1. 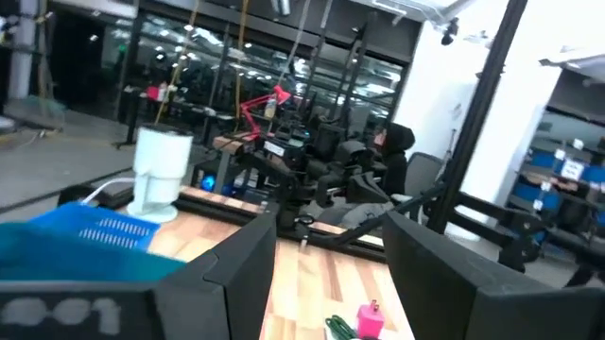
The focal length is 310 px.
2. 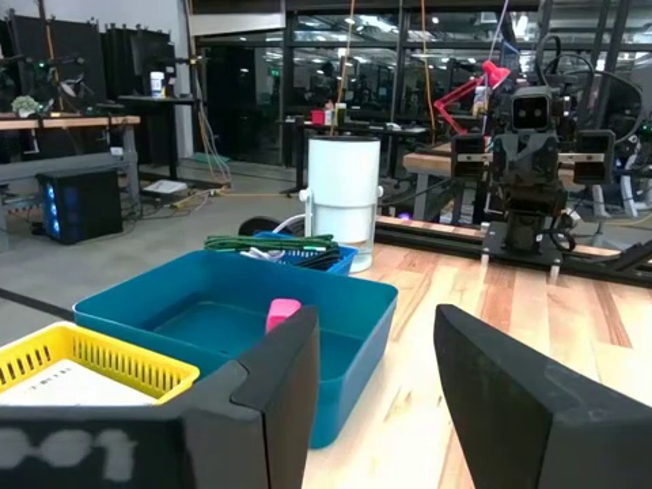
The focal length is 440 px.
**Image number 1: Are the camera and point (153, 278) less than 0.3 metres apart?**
nope

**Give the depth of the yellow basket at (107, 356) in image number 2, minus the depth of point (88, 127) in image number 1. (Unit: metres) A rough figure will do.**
-4.2 metres

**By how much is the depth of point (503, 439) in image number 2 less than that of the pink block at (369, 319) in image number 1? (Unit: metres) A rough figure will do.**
0.4 metres

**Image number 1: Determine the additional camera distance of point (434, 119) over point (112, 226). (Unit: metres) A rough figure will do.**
3.8 metres

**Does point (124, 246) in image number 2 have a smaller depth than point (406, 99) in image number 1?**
yep

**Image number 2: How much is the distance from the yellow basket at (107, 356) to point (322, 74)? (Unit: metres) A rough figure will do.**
4.9 metres

